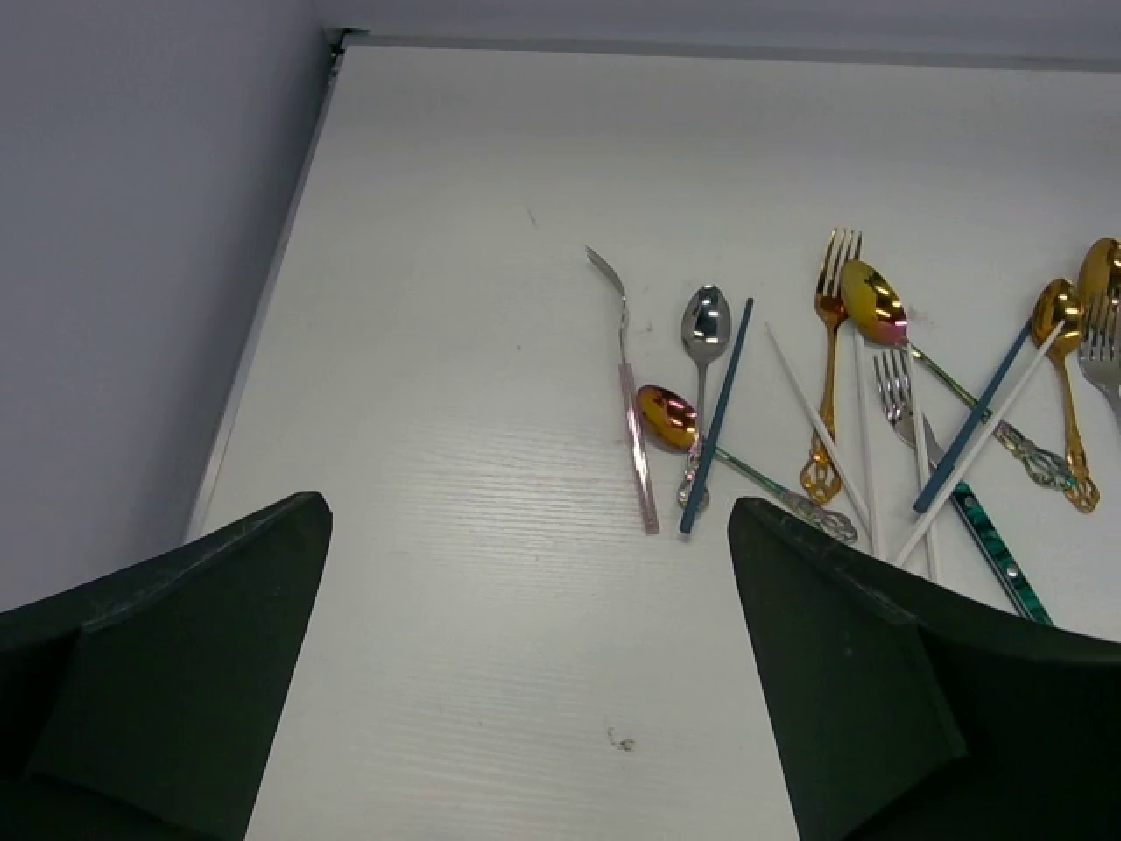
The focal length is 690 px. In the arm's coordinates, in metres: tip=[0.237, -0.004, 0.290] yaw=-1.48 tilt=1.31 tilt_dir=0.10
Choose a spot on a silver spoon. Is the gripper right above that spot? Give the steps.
Silver spoon: pixel (706, 323)
Spot straight below the gripper: (563, 655)
Offset right in the picture ≈ 0.098 m
Offset up in the picture ≈ 0.215 m
Picture right, in the arm's axes = (cos(yaw), sin(yaw)) = (cos(-1.48), sin(-1.48)) = (0.091, -0.996)
Picture up, in the arm's axes = (-sin(yaw), cos(yaw)) = (0.996, 0.091)
Move = offset right · picture right + offset up · picture up = 0.098 · (0.091, -0.996) + 0.215 · (0.996, 0.091) = (0.223, -0.078) m
New position = tip + move = (0.237, -0.004) + (0.223, -0.078) = (0.460, -0.082) m
Distance to move = √(0.223² + (-0.078)²) = 0.236 m
Lined up (within 0.02 m)? 0.236 ≥ 0.02, so no
